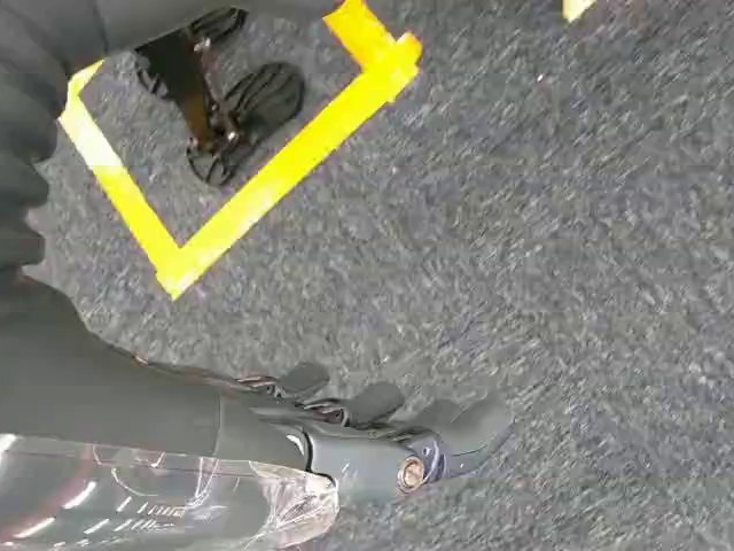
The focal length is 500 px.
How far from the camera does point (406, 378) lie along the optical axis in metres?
0.454

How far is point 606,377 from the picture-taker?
40.9cm

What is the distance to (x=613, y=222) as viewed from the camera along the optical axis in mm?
407

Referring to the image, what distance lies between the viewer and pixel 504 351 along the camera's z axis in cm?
43.2

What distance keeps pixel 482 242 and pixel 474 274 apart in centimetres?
2.9

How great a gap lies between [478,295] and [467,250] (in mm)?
41

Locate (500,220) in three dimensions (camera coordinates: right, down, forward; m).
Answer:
(0.117, -0.048, 0.432)

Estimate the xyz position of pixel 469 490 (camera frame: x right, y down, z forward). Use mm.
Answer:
(92, 194, 441)

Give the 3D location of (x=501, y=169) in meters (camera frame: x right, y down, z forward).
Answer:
(0.118, -0.093, 0.431)

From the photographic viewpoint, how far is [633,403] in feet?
1.325

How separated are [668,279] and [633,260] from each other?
31 millimetres

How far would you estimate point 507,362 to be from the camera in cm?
43.1

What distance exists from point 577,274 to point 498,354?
0.095 metres

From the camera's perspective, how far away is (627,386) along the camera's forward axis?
405mm

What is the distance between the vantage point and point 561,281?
41.9 cm

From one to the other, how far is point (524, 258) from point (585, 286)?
0.180ft

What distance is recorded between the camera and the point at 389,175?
45.8 centimetres

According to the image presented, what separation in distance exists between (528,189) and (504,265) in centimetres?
6.8
